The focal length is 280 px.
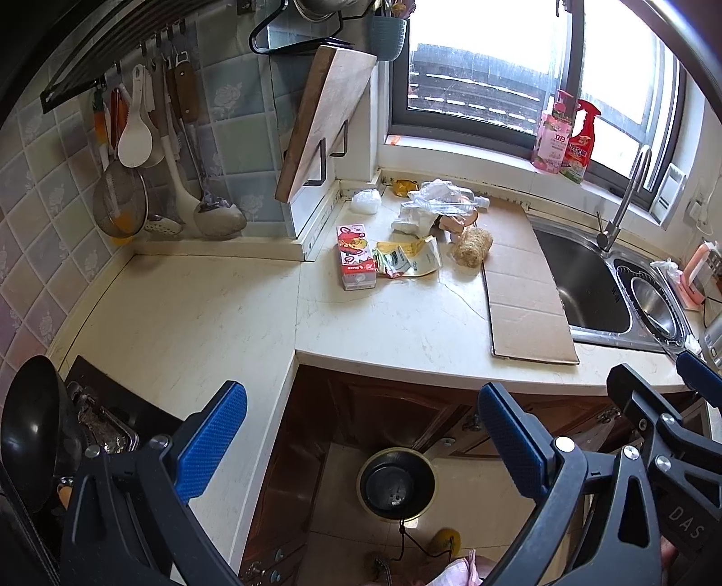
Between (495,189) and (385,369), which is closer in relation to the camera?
(385,369)

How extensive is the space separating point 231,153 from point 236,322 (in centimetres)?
27.5

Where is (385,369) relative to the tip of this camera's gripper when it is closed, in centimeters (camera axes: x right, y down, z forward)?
(3.4, 5.2, 24.2)

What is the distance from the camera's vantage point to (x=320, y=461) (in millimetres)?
791

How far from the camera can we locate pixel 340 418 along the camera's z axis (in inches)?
26.15

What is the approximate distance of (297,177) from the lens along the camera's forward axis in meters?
0.345

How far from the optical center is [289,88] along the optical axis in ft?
0.941

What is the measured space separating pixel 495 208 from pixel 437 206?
261 mm

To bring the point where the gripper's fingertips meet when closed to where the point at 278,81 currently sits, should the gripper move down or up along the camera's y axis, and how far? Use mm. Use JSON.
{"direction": "up", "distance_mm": 338}

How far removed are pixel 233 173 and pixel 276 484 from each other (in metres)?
0.540

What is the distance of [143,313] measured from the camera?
427 millimetres

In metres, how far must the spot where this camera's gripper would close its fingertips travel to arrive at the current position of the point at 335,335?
0.273

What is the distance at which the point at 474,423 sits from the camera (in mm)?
476

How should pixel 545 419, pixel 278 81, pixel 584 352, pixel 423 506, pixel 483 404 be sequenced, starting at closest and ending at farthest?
pixel 483 404 < pixel 278 81 < pixel 584 352 < pixel 545 419 < pixel 423 506

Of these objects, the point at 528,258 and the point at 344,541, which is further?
the point at 344,541

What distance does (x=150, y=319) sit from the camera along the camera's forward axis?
0.419 metres

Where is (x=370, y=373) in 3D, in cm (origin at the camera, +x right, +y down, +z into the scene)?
(1.5, 9.6, 38.6)

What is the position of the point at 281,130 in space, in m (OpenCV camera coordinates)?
(-0.113, -0.250, 0.333)

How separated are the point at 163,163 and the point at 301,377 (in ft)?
1.447

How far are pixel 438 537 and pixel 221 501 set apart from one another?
0.860m

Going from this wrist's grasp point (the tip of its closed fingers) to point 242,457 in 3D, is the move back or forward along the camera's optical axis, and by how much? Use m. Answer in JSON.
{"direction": "forward", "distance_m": 0.152}

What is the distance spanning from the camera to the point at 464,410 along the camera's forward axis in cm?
45.2

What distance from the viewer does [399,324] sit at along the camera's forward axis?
0.412 metres

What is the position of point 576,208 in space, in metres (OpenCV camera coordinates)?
(0.665, -0.300, 0.630)

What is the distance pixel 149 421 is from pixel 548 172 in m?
1.078

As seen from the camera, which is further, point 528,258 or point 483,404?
point 528,258

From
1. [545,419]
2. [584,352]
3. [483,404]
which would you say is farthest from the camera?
[545,419]
